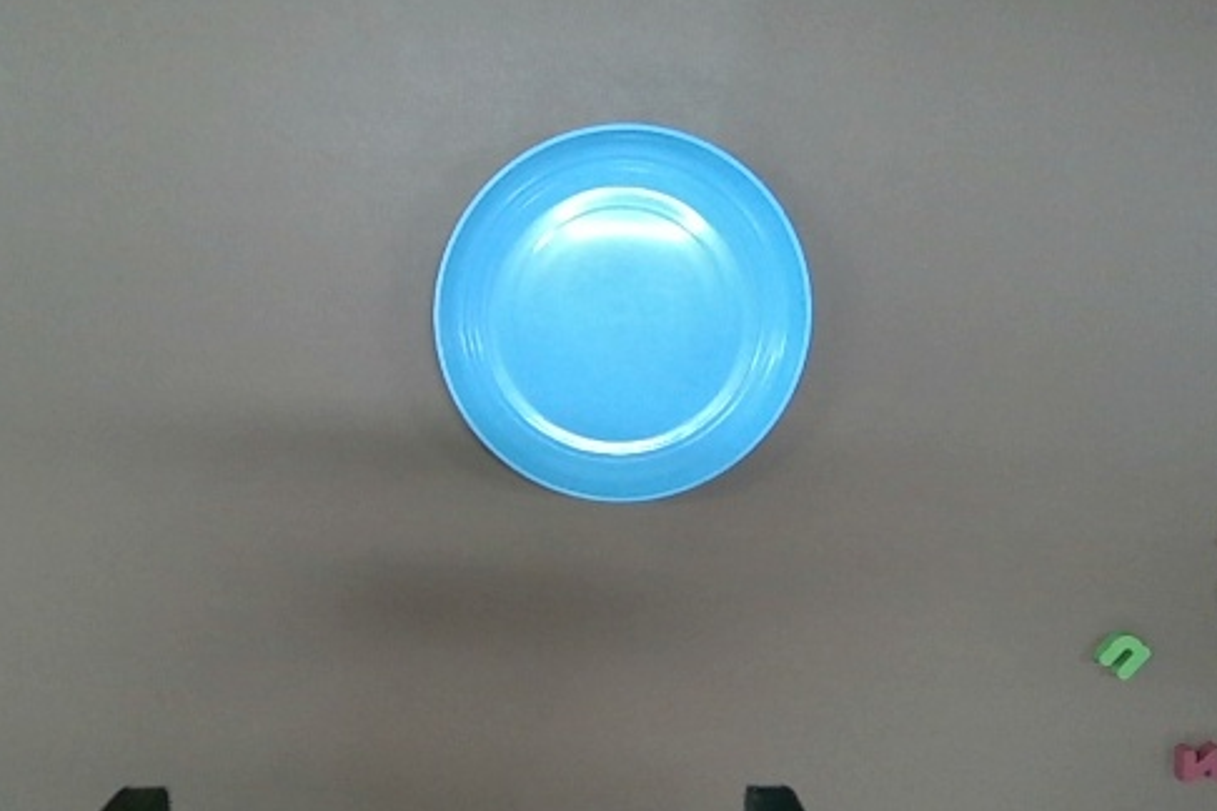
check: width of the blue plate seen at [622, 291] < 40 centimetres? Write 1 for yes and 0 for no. 1
